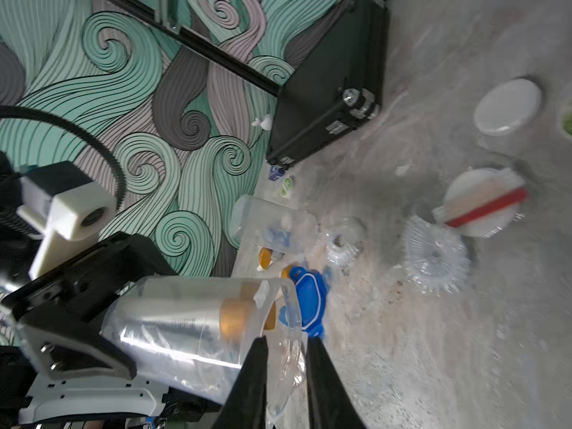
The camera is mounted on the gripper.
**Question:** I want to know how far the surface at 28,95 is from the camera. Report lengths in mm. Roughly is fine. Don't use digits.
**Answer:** Five hundred sixty-eight millimetres.

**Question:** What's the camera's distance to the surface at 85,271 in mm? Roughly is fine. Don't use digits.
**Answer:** One hundred ninety-nine millimetres.

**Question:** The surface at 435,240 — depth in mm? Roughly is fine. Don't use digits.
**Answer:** Two hundred fifty-three millimetres.

